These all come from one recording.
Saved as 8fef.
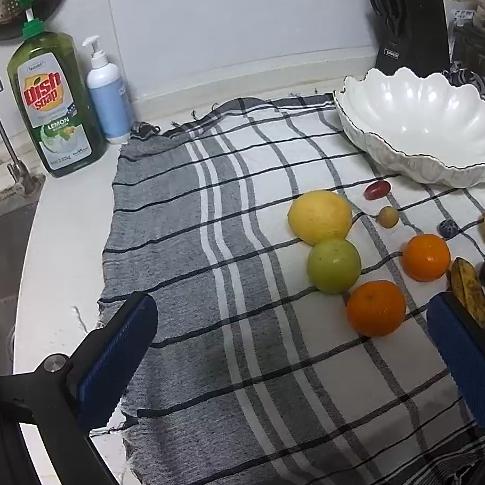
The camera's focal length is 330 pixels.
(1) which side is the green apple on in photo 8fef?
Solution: right
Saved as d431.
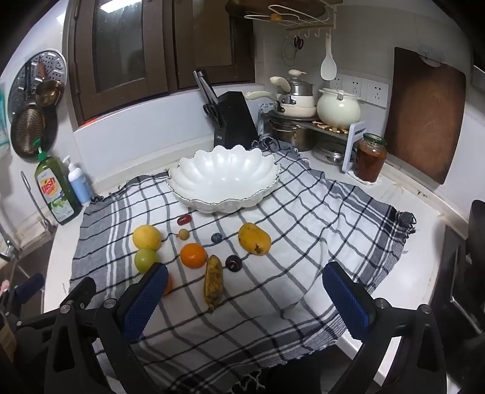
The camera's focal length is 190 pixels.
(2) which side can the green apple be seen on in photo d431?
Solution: left
